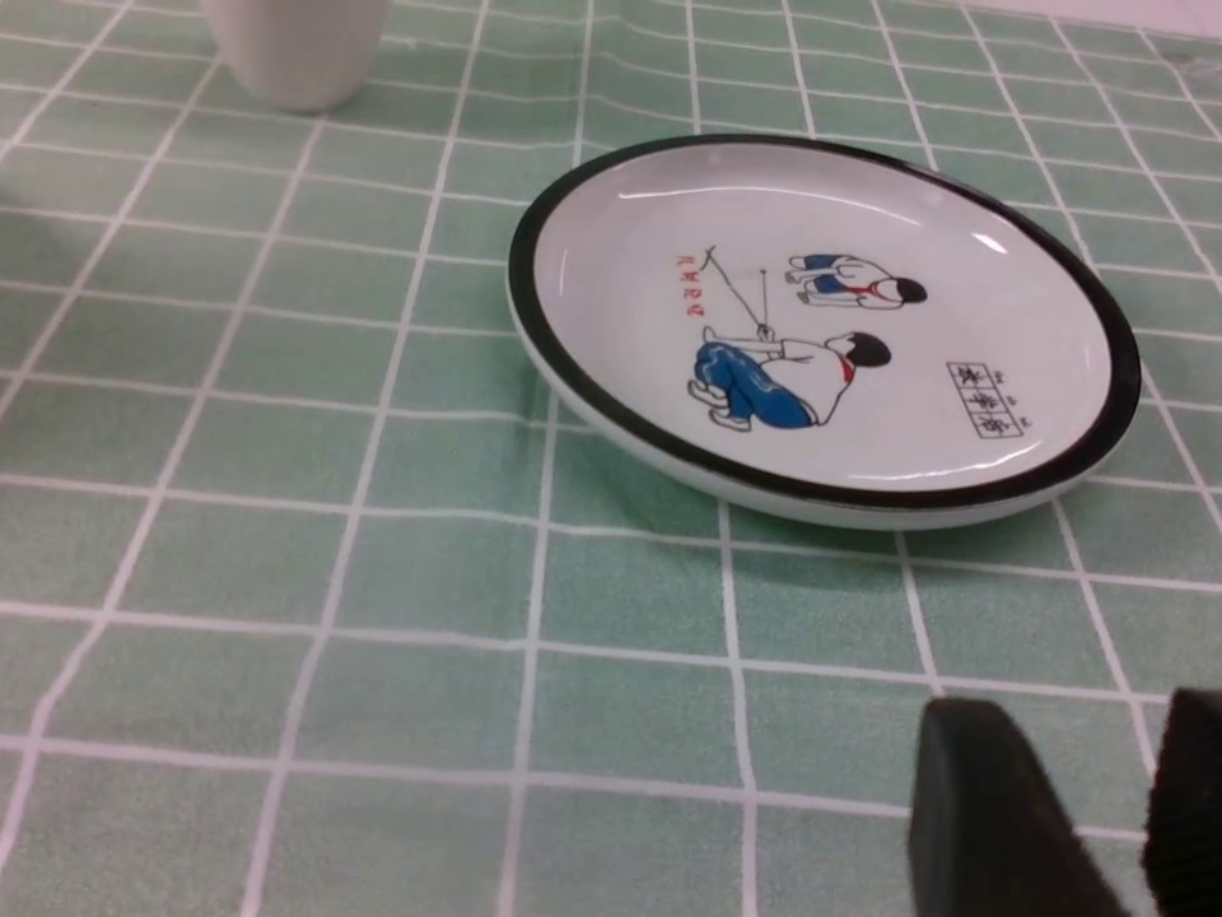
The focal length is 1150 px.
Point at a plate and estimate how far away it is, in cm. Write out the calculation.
Position in the image: (810, 322)
Opposite edges: (509, 260), (1135, 406)
Span in the image = sqrt((1135 - 509)^2 + (406 - 260)^2) = 643 px
Actual span ≈ 18.8 cm
Depth = focal length * actual span / span in the image = 1150 * 18.8 / 643 = 33.6 cm
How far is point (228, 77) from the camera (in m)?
0.447
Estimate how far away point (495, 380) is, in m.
0.339
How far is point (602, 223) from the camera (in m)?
0.382
